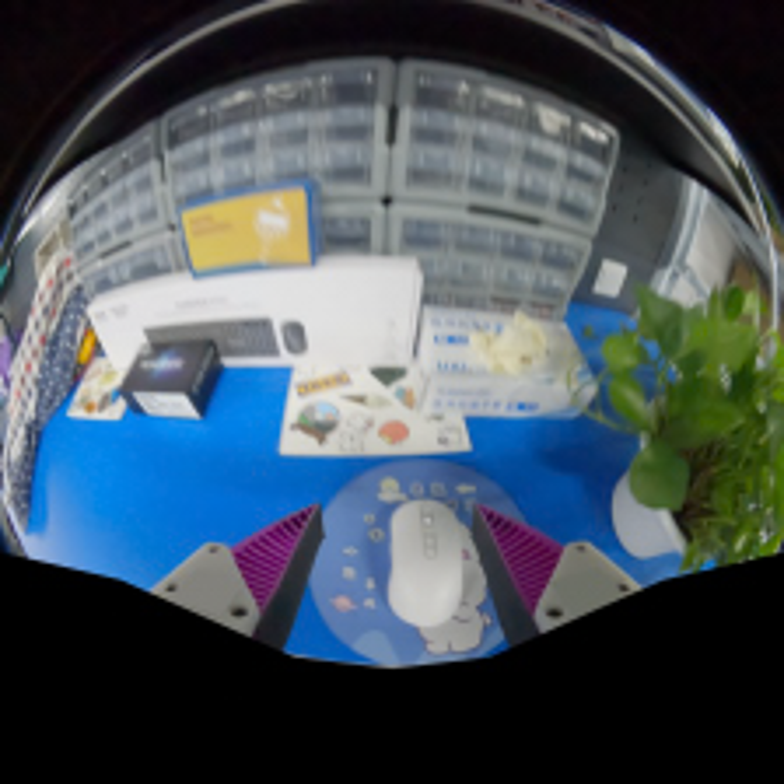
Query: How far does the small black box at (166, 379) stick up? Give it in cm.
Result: About 5.4 cm
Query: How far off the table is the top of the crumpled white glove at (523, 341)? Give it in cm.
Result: About 9.9 cm
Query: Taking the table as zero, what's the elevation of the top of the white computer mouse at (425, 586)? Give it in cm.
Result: About 3.1 cm
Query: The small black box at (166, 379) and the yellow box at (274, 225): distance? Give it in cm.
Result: About 22.6 cm
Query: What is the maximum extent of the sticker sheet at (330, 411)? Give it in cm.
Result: About 20.0 cm
